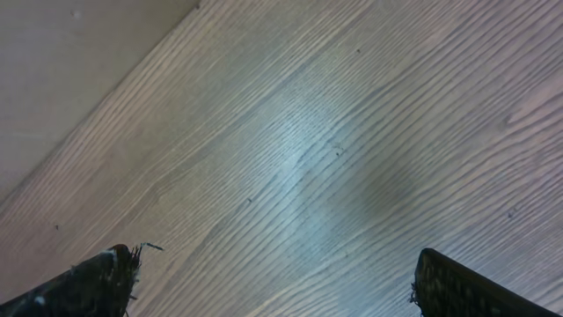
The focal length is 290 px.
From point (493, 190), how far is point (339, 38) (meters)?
0.254 m.
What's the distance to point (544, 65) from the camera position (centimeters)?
31.2 cm.
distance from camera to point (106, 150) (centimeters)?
42.8 cm.
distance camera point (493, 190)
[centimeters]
32.0 cm.
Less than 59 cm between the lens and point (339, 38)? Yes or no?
Yes.
